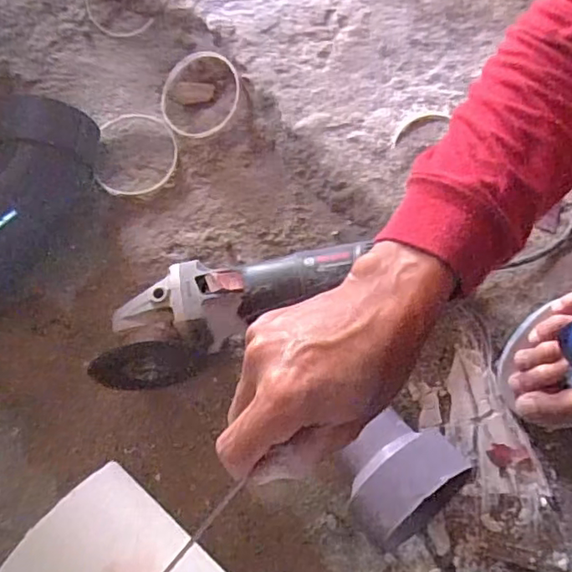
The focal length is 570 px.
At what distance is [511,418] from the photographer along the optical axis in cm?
49.1

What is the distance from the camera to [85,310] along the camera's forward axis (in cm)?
53.9

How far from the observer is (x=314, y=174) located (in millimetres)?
553

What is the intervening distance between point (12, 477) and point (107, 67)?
0.434 metres

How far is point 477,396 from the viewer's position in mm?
500

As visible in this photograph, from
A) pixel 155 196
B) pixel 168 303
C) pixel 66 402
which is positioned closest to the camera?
pixel 168 303

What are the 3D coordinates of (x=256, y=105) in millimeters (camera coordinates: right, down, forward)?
(-30, -183, 579)

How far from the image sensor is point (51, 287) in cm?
53.8

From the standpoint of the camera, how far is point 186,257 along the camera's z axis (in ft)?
1.819

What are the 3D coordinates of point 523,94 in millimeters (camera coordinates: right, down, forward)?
(131, -106, 315)

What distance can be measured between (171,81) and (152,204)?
142 millimetres

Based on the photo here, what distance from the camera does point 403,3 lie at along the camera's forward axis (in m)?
0.608

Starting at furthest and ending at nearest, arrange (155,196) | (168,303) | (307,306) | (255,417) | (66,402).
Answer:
(155,196) > (66,402) > (168,303) > (307,306) > (255,417)

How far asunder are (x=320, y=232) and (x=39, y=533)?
0.353 metres

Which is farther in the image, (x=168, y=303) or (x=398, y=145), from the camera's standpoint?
(x=398, y=145)

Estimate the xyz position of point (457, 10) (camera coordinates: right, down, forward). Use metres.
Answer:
(0.182, -0.292, 0.604)

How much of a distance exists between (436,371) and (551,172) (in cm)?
23.9

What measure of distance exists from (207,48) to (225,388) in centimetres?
35.5

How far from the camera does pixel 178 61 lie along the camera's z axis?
2.011 feet

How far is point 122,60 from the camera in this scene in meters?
0.634

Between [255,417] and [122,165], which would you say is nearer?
[255,417]

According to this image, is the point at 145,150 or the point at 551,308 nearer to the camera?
the point at 551,308

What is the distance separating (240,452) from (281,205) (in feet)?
1.089
